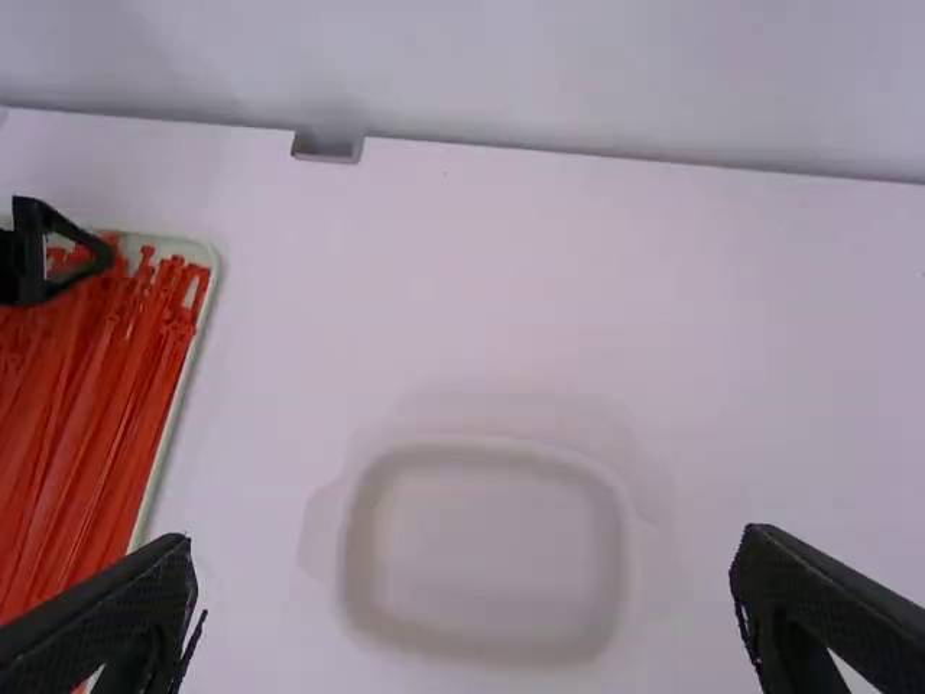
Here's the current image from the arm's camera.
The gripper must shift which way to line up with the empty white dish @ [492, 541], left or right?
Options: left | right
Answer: right
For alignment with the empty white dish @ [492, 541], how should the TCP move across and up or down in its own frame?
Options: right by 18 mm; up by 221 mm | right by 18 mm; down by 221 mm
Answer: right by 18 mm; down by 221 mm
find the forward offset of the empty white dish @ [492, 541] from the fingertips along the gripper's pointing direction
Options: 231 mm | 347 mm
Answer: 231 mm
